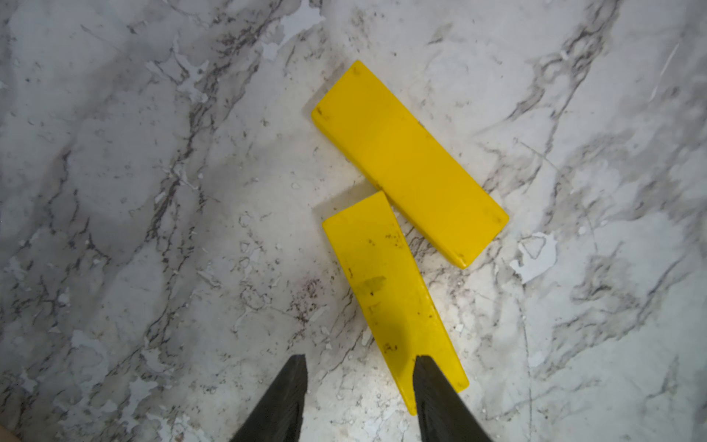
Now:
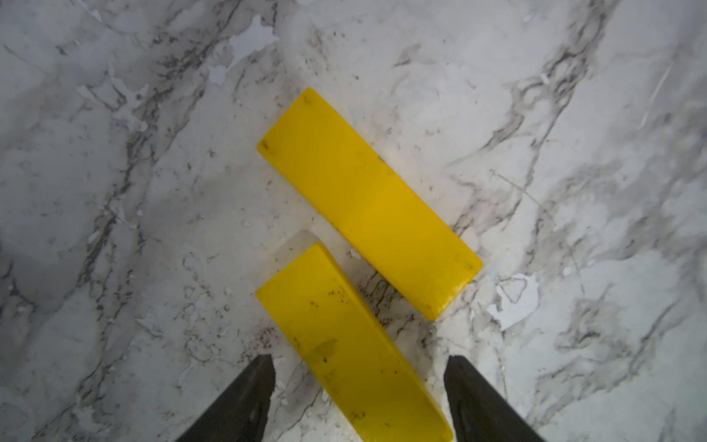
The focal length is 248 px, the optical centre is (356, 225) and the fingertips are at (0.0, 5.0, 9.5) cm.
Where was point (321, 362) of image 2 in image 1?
[368, 295]
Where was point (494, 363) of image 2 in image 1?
[515, 313]
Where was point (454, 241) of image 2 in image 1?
[484, 198]
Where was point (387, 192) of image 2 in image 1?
[426, 153]
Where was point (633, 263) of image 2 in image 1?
[642, 224]
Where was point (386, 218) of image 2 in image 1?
[425, 176]
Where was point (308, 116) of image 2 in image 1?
[357, 85]
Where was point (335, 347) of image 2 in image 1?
[382, 284]
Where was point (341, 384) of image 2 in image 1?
[381, 317]
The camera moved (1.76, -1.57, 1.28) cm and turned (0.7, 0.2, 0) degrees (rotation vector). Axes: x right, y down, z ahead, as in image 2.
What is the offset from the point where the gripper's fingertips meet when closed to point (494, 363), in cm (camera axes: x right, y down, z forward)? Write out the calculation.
Match in image 1: (515, 313)
Lens distortion: small
With the camera's turn undone = (515, 313) rotated by (-0.7, -0.2, 0) degrees = (514, 316)
Disparity in y = 316 - 363 = -47 px
Pixels from centre = 316 - 225 = 91 px
Depth = (focal length * move down - pixels from centre * move ahead) / disparity = (248 * (-1.57) - 91 * 1.28) / (-47) = (-389.36 - 116.48) / (-47) = -505.84 / (-47) = 10.8 cm
Right of the camera ≈ 6.0 cm
Down from the camera ≈ 5.7 cm
Offset = (right, down, depth) - fingertips = (6.0, 5.7, 10.8) - (0.0, 5.0, 9.5) = (6.0, 0.7, 1.3) cm
Between the fingers? no
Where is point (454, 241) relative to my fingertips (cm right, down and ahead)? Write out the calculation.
Match in image 1: (484, 198)
Lens distortion: small
With the camera's turn undone = (484, 198) rotated by (-0.7, -0.2, 0) degrees = (483, 201)
Disparity in y = 201 - 241 = -40 px
Pixels from centre = 201 - 225 = -24 px
Depth = (focal length * move down - pixels from centre * move ahead) / disparity = (248 * (-1.57) - (-24) * 1.28) / (-40) = (-389.36 - (-30.72)) / (-40) = -358.64 / (-40) = 9.0 cm
Right of the camera = (x - centre x) * depth / focal length = (454 - 356) * 9.0 / 248 = 3.6 cm
Down from the camera = (y - centre y) * depth / focal length = (241 - 225) * 9.0 / 248 = 0.6 cm
Offset = (right, down, depth) - fingertips = (3.6, 0.6, 9.0) - (0.0, 5.0, 9.5) = (3.6, -4.4, -0.5) cm
Between the fingers? no
